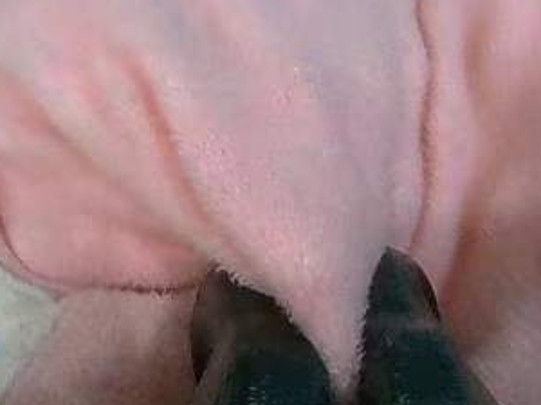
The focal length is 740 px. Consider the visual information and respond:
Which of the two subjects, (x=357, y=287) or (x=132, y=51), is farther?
(x=132, y=51)

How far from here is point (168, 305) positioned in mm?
94

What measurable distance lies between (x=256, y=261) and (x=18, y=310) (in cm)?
4.5

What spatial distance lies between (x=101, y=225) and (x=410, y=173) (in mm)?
41

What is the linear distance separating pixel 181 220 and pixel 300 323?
23 millimetres

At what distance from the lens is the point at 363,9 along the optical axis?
0.106 metres

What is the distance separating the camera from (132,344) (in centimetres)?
9.3

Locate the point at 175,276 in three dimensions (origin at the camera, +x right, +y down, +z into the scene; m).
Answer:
(-0.012, 0.009, 0.093)

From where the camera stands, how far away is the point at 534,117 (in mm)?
104

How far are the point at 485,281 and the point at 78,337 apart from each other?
2.11 inches

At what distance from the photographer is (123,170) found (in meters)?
0.092

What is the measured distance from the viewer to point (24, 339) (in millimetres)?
99

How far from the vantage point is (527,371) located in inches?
3.21

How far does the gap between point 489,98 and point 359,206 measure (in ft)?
0.122

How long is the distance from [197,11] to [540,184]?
0.052 metres

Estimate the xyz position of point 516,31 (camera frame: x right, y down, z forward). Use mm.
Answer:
(37, -26, 113)

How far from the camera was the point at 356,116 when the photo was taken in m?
0.091

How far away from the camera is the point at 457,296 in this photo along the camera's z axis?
9.5 centimetres

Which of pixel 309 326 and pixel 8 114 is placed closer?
pixel 309 326

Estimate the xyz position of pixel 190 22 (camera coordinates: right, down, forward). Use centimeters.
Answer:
(-1.0, -2.3, 9.5)

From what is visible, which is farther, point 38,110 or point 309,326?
point 38,110
